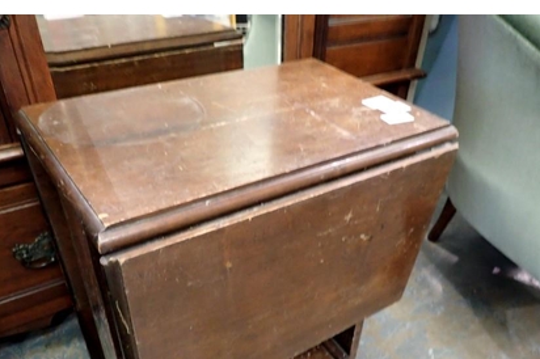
Report the depth value at the brass drawer handle located at [36, 252]. In m, please. Maybe 1.294 m.
How long do you think the table top located at [215, 142] is (m)? Roughly 0.587 m.
